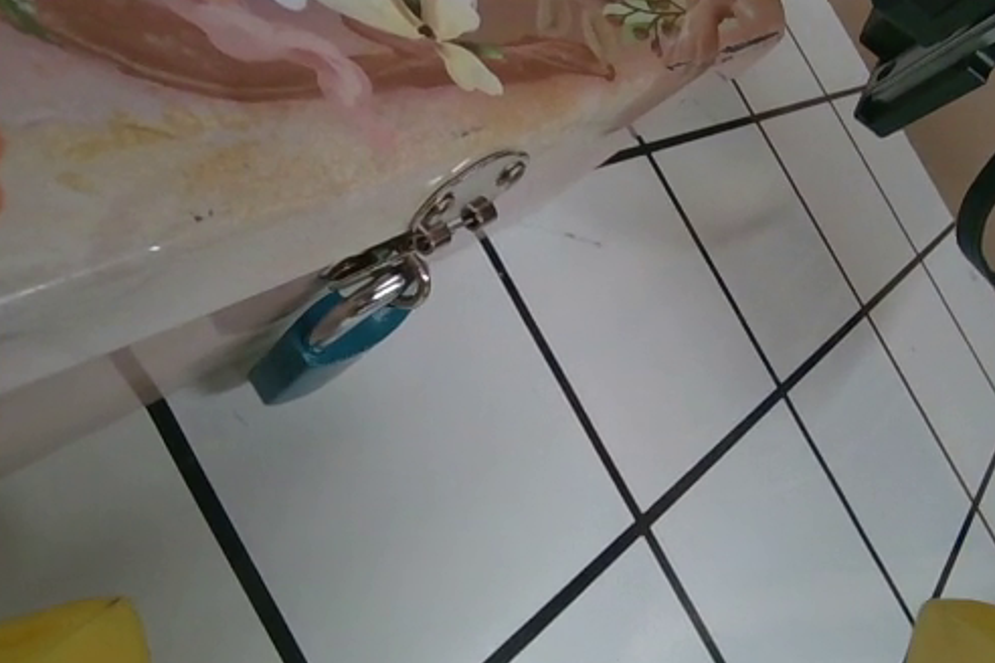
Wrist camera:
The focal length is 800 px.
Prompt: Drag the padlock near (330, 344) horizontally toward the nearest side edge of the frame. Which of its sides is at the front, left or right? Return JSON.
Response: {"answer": "left"}

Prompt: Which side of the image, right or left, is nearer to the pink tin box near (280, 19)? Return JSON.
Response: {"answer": "left"}

